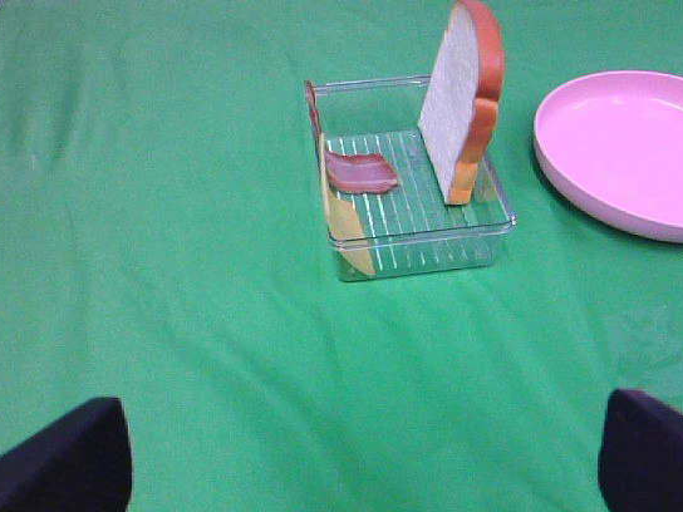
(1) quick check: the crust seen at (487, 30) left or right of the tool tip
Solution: right
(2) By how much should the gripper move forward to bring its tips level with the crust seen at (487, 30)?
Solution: ~14 in
